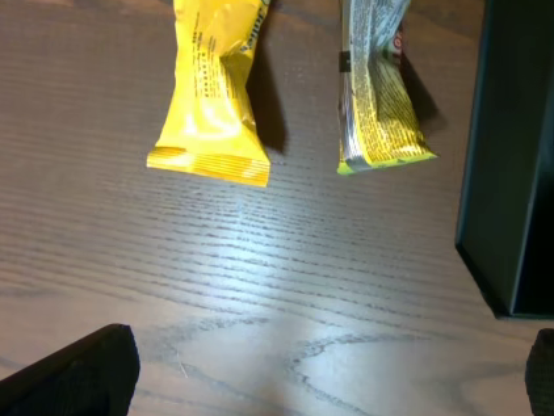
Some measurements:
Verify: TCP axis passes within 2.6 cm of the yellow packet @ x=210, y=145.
no
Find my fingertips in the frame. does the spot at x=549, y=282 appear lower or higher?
higher
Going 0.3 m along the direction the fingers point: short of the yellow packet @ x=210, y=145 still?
no
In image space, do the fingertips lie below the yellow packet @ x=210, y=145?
yes
